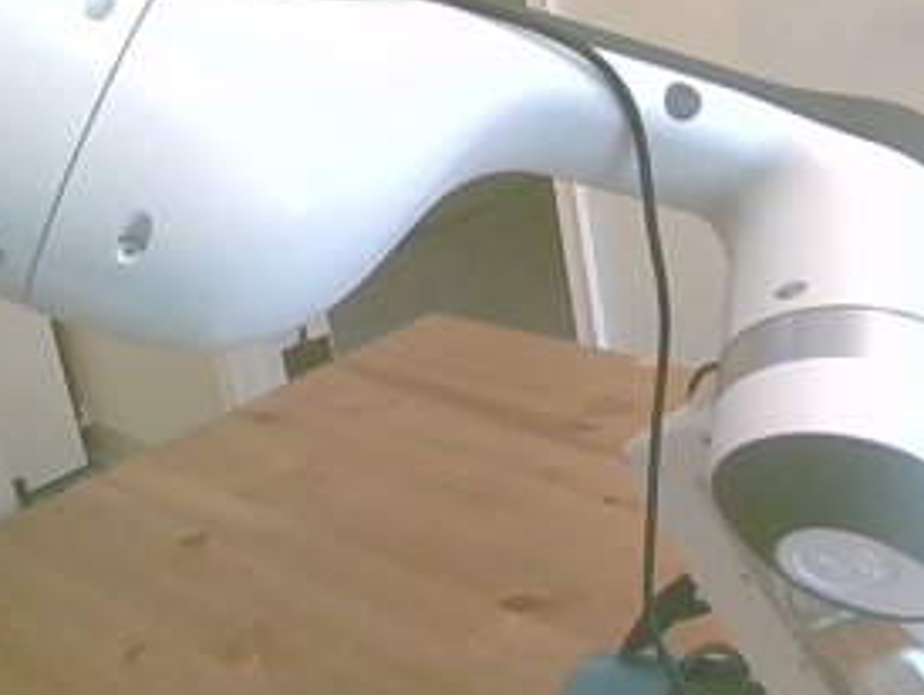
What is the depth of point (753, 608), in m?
0.59
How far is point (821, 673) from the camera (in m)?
0.57
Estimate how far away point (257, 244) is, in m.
0.35
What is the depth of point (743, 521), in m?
0.43
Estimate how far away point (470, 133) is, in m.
0.42
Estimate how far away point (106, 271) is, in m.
0.35
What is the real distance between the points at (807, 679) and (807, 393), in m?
0.22
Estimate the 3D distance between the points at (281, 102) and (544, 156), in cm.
13.2
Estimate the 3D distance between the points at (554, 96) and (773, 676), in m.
0.30
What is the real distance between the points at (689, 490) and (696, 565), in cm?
3.8
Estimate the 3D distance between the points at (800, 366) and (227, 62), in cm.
20.0
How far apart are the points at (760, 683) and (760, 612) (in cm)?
4.8
